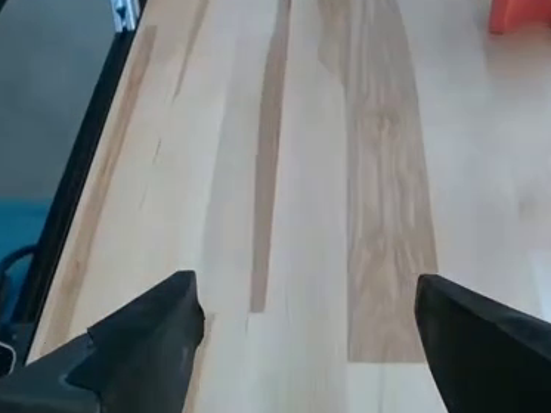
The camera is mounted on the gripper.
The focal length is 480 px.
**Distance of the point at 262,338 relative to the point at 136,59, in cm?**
That's roughly 27.0 centimetres.

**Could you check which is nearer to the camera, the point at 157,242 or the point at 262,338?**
That's the point at 262,338.

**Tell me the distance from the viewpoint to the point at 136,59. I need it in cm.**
Maybe 40.2 centimetres.

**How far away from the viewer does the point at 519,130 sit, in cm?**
Close to 27.7 centimetres.

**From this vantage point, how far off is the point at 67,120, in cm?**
Depth: 172.0 centimetres.

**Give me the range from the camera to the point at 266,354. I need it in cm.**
Estimated at 24.2 centimetres.

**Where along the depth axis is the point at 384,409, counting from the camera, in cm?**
It's roughly 21.6 centimetres from the lens.

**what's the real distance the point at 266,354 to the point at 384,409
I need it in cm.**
My estimate is 6.2 centimetres.

